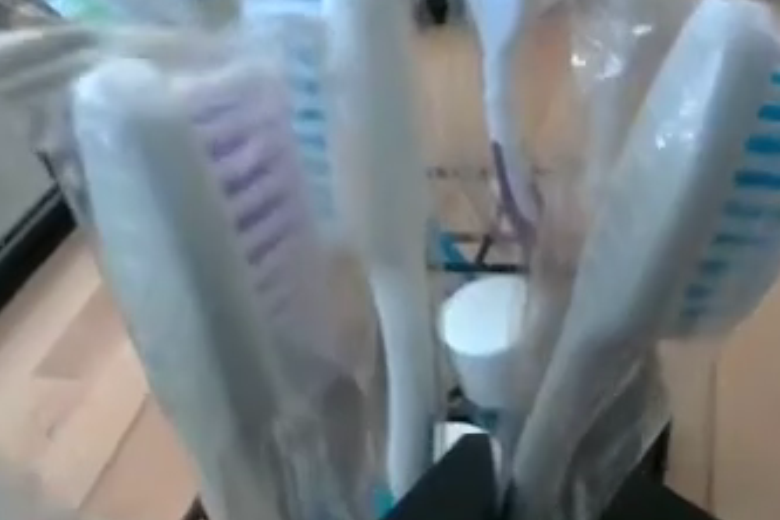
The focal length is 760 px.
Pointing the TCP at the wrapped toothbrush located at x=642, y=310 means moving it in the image up.
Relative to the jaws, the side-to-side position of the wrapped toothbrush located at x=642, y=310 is one centimetre to the right.
